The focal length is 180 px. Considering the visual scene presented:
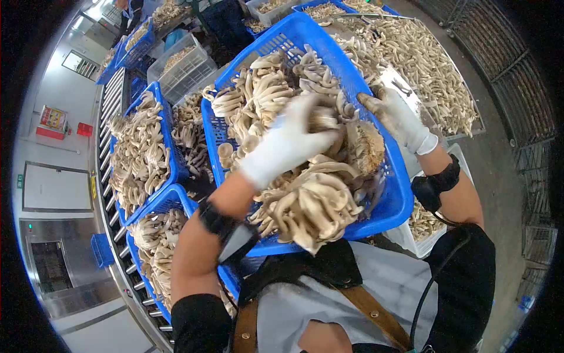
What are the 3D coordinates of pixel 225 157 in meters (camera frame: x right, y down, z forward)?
(-0.131, -0.052, 0.359)

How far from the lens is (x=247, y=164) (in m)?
0.229

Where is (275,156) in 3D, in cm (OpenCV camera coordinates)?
(-1.6, -3.2, 22.7)

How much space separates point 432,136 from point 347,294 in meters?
0.264

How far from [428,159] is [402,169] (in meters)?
0.054

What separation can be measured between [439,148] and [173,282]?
46.5 cm

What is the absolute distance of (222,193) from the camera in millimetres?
229

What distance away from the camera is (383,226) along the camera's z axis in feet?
0.944

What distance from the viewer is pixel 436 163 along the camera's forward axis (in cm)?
22.2

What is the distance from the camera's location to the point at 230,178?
0.757ft

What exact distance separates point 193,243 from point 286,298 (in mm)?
153

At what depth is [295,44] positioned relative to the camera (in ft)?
1.430

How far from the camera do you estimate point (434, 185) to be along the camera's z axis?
23.0 centimetres

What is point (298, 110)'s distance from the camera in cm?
22.5

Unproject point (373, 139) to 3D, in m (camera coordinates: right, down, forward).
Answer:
(0.143, -0.071, 0.274)

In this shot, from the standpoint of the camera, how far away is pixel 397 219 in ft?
0.899

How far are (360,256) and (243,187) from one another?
19.7 cm
